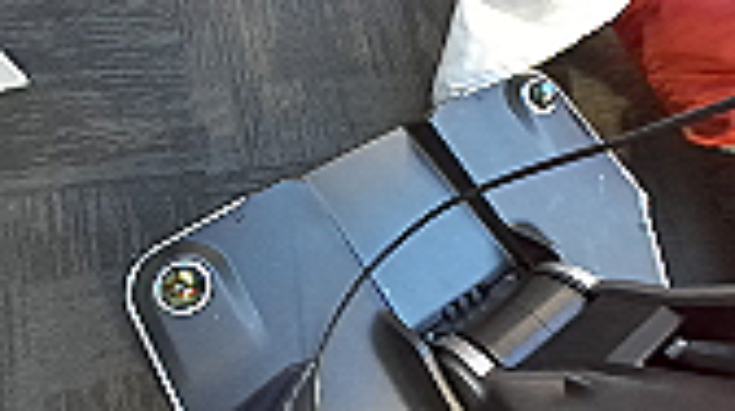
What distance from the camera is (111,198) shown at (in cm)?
63.3

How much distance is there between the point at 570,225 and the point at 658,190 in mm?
839

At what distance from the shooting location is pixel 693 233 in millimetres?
1140

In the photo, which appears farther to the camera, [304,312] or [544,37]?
[544,37]

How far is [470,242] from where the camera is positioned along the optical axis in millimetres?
510

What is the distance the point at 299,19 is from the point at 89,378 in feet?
2.425

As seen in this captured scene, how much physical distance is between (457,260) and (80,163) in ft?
1.984

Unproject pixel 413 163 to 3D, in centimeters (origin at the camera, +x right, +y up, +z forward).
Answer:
(7.0, 7.2, 53.5)

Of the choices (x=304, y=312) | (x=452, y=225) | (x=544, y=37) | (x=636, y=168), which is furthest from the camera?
(x=636, y=168)

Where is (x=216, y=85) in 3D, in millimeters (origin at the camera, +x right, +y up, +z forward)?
(-270, 243, 725)

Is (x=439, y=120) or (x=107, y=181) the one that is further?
(x=107, y=181)

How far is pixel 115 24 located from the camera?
68.7 centimetres

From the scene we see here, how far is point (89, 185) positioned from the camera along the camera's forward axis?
0.626 meters

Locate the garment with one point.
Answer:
(684, 59)

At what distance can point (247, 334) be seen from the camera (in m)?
0.413

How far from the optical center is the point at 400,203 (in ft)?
1.681

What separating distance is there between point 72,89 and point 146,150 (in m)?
0.152

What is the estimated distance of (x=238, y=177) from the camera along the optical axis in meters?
0.704
